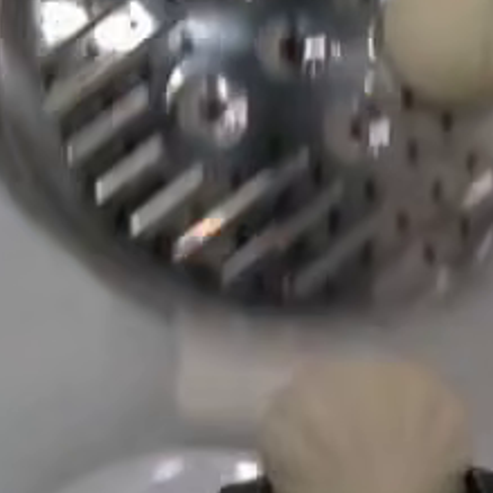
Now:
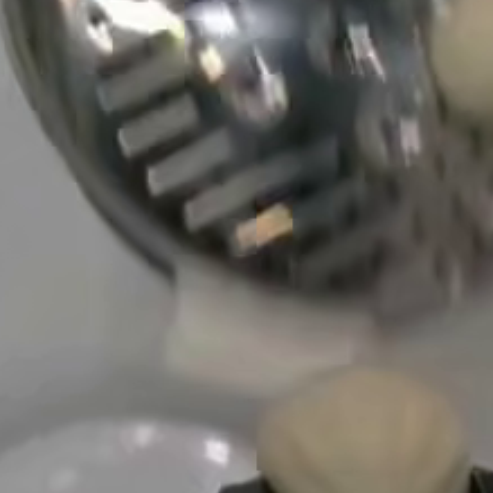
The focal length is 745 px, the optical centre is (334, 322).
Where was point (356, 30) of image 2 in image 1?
[312, 35]
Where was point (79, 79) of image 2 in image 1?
[38, 136]
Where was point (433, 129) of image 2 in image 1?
[400, 118]
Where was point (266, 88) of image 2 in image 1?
[230, 113]
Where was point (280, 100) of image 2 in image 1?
[245, 122]
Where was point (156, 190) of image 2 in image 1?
[137, 231]
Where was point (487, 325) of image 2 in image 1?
[489, 295]
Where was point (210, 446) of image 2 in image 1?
[236, 466]
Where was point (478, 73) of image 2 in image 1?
[436, 54]
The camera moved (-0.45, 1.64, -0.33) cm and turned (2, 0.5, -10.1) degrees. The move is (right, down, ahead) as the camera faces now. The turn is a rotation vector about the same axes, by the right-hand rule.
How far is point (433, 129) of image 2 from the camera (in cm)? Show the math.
In image 1: (400, 118)
Lens distortion: small
With the camera's turn undone = (400, 118) rotated by (-2, -0.5, 10.1) degrees = (425, 160)
Parallax in y = 160 - 129 = 31 px
Pixels from centre = 160 - 322 = -162 px
Depth = (focal length × move down - pixels from centre × move ahead) / parallax = (745 × 1.64 - (-162) × (-0.33)) / 31 = (1221.8 - 53.46) / 31 = 1168.34 / 31 = 37.7 cm
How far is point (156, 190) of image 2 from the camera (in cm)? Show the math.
In image 1: (137, 231)
Lens distortion: small
With the camera's turn undone = (137, 231) rotated by (-2, -0.5, 10.1) degrees = (148, 223)
Parallax in y = 223 - 190 = 33 px
Pixels from centre = 223 - 322 = -99 px
Depth = (focal length × move down - pixels from centre × move ahead) / parallax = (745 × 1.64 - (-99) × (-0.33)) / 33 = (1221.8 - 32.67) / 33 = 1189.13 / 33 = 36.0 cm
